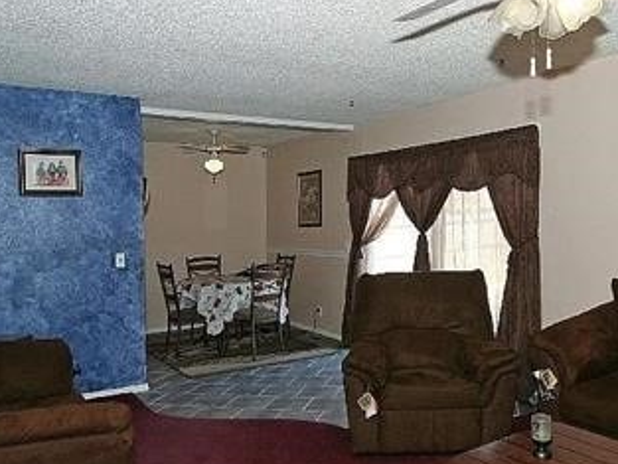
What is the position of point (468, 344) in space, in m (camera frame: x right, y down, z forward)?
(1.12, 0.78, 3.96)

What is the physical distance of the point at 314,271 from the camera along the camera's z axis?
7918mm

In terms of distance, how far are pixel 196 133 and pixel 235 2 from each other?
475cm

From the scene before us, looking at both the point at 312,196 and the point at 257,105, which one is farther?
the point at 312,196

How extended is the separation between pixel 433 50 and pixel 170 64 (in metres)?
1.85

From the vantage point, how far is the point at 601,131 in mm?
4057

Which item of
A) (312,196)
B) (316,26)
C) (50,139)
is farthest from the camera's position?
(312,196)

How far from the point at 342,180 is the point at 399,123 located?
132 cm

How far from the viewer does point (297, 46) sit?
3870mm

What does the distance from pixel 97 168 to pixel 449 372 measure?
3526 mm

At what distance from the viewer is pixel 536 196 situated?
4562 mm

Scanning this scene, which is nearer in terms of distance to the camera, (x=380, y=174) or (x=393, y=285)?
(x=393, y=285)

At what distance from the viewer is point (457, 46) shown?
3803mm

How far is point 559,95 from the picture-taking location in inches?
172

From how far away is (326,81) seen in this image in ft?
15.9

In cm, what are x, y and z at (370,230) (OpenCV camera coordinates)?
(73, -2, 671)

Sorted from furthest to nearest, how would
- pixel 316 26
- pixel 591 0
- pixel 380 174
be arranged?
pixel 380 174
pixel 316 26
pixel 591 0

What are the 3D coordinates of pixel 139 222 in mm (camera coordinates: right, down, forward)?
(-1485, -89, 5675)

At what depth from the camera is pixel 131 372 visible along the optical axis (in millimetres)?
5611

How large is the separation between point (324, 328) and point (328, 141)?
2406mm

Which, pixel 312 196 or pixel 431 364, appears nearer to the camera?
pixel 431 364

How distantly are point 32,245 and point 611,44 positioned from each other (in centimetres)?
475

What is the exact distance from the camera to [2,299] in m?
5.22
